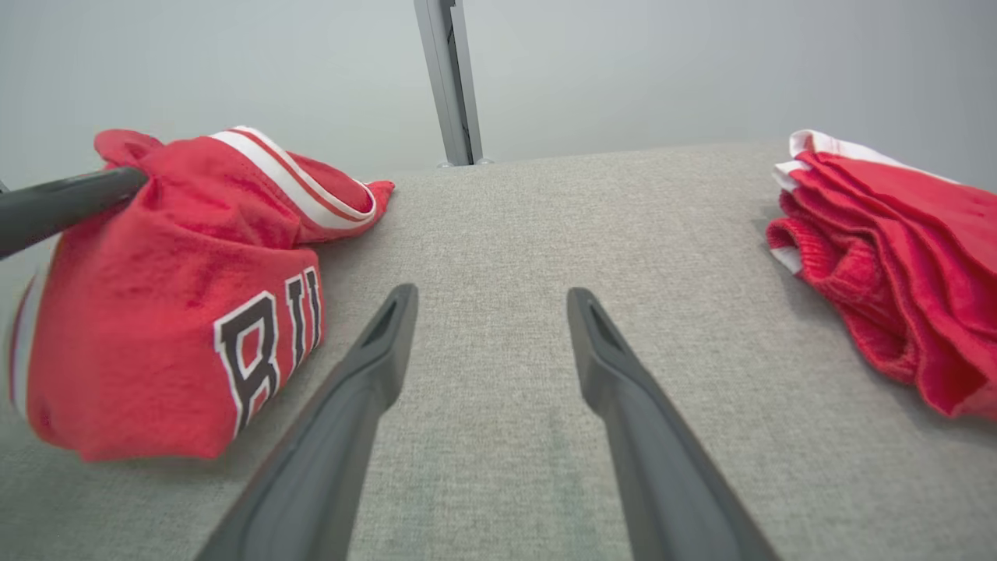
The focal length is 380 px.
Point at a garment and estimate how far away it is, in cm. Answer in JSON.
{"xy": [171, 320], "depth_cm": 12.4}
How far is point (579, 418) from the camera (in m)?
0.151
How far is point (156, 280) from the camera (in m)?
0.125
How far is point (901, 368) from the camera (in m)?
0.139
